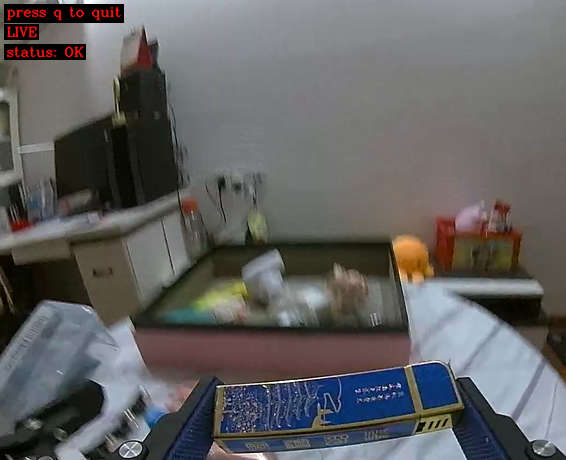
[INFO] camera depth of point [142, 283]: 1.2 m
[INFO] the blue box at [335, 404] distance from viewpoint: 0.1 m
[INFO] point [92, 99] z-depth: 1.6 m
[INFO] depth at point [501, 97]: 1.1 m
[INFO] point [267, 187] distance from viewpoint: 1.5 m
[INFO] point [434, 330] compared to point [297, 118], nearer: point [434, 330]
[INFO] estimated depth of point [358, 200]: 1.4 m
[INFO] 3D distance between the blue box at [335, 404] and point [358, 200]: 1.3 m
